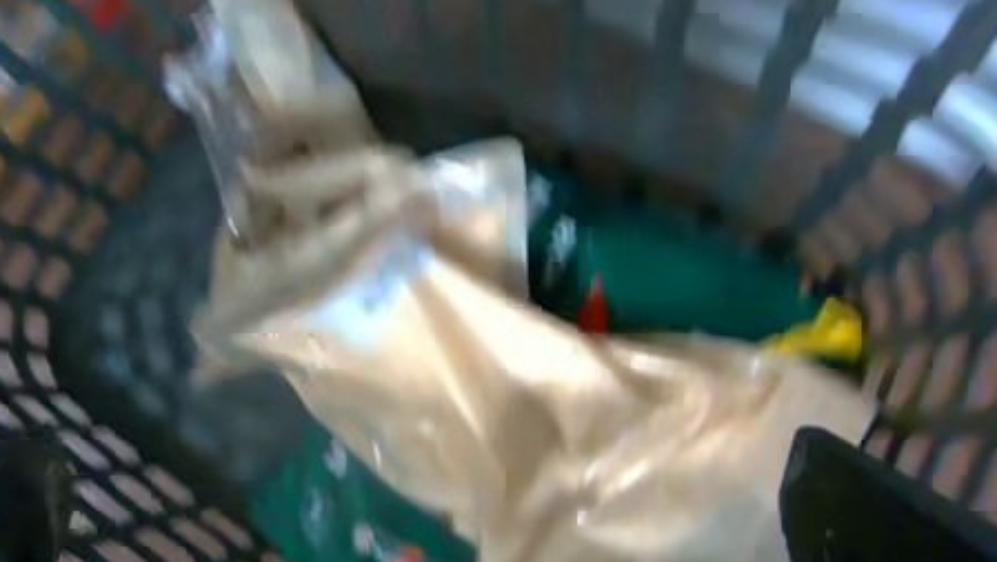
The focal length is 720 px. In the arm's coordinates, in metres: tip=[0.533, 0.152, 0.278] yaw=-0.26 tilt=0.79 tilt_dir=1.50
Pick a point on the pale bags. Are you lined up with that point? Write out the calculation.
Pale bags: at (458, 354)
Where the gripper would land, going straight down: (514, 459)
Offset right in the picture ≈ -0.017 m
Offset up in the picture ≈ 0.034 m
Picture right, in the arm's axes = (cos(yaw), sin(yaw)) = (cos(-0.26), sin(-0.26)) = (0.966, -0.257)
Picture up, in the arm's axes = (-sin(yaw), cos(yaw)) = (0.257, 0.966)
Move = offset right × picture right + offset up × picture up = -0.017 × (0.966, -0.257) + 0.034 × (0.257, 0.966) = (-0.008, 0.037) m
Goal = tip + move = (0.533, 0.152) + (-0.008, 0.037) = (0.525, 0.189) m
Length of the move = √((-0.008)² + 0.037²) = 0.038 m
Lined up (within 0.02 m)? 0.038 ≥ 0.02, so no
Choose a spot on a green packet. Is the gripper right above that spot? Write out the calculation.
Green packet: at (658, 278)
Where the gripper would land, going straight down: (514, 459)
Offset right in the picture ≈ 0.055 m
Offset up in the picture ≈ 0.067 m
Picture right, in the arm's axes = (cos(yaw), sin(yaw)) = (cos(-0.26), sin(-0.26)) = (0.966, -0.257)
Picture up, in the arm's axes = (-sin(yaw), cos(yaw)) = (0.257, 0.966)
Move = offset right × picture right + offset up × picture up = 0.055 × (0.966, -0.257) + 0.067 × (0.257, 0.966) = (0.070, 0.051) m
Goal = tip + move = (0.533, 0.152) + (0.070, 0.051) = (0.603, 0.203) m
Length of the move = √(0.070² + 0.051²) = 0.087 m
Lined up (within 0.02 m)? 0.087 ≥ 0.02, so no
